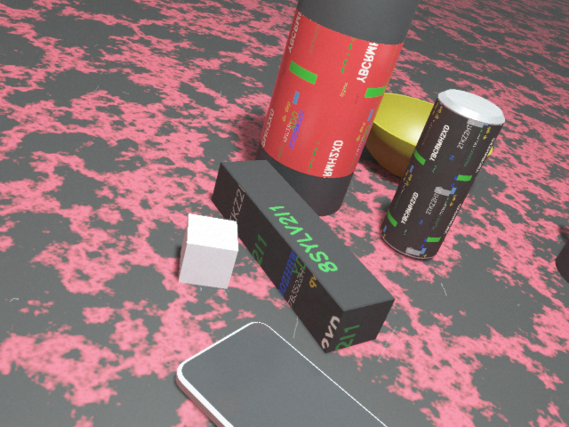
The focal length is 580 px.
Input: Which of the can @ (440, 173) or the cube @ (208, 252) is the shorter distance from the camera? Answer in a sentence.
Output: In this photo, of the can @ (440, 173) and the cube @ (208, 252), the one closer to the camera is the cube.
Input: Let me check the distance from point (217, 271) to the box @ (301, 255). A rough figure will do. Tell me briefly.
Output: The distance from point (217, 271) to the box @ (301, 255) is 6 centimeters.
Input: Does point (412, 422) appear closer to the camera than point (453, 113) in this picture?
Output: yes
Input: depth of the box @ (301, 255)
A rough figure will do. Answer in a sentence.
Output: The box @ (301, 255) has a depth from the camera of 38 centimeters.
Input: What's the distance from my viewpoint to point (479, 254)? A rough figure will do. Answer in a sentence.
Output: In this image, the depth of point (479, 254) is roughly 52 centimeters.
